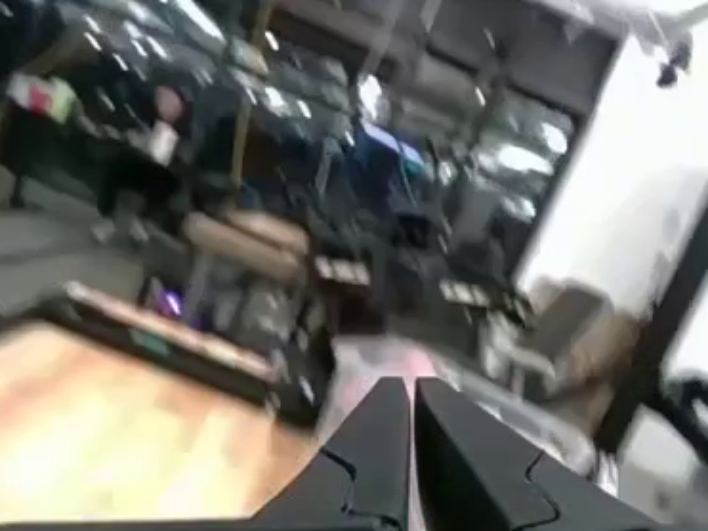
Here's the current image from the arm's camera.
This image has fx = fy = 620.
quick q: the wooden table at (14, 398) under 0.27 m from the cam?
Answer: no
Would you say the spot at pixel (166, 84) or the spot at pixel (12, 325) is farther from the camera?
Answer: spot at pixel (166, 84)
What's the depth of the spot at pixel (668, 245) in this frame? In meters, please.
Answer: 4.73
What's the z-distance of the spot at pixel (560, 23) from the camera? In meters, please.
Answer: 4.71
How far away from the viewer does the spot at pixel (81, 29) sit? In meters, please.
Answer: 4.58
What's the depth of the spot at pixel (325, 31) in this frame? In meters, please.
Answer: 4.72
